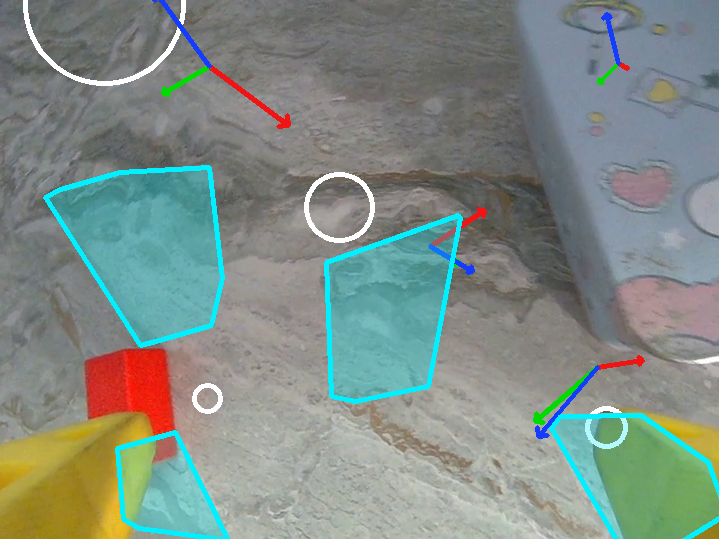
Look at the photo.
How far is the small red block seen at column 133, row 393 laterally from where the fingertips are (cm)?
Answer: 12.2 cm to the left
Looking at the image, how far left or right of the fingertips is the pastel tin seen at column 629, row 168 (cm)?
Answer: 7.3 cm to the right
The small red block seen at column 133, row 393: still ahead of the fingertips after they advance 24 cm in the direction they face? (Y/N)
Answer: N
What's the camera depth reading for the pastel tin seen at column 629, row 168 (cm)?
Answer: 12.3 cm
